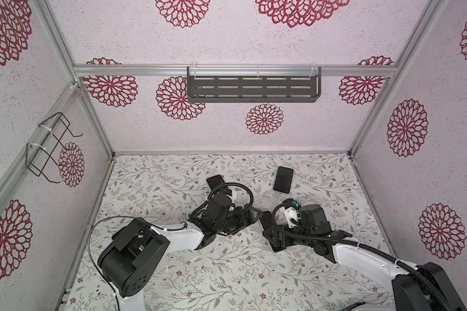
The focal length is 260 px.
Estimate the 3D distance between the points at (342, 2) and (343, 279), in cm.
88.9
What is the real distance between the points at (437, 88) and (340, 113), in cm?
35.1
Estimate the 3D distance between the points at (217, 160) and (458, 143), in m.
0.843
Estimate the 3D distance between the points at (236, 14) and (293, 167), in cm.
66.7
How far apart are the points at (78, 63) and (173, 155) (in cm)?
51.8
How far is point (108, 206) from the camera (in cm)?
104.9
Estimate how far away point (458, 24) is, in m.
0.728
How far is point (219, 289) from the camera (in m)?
0.845
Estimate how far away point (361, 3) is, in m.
0.798
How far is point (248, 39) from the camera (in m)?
0.875
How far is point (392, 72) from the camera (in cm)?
95.2
